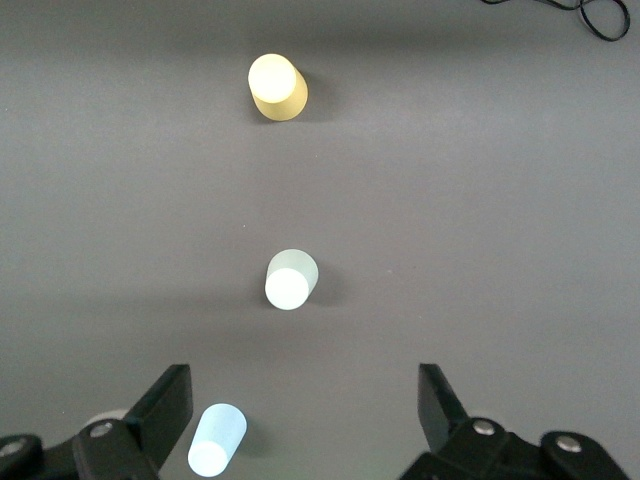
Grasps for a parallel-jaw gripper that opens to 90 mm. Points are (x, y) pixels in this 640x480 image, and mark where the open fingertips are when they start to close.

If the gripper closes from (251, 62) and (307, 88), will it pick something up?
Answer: Yes

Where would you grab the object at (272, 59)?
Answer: [[249, 106], [304, 69]]

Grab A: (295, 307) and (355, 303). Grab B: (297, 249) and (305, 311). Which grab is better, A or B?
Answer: B

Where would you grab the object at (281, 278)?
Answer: [[262, 269], [317, 288]]

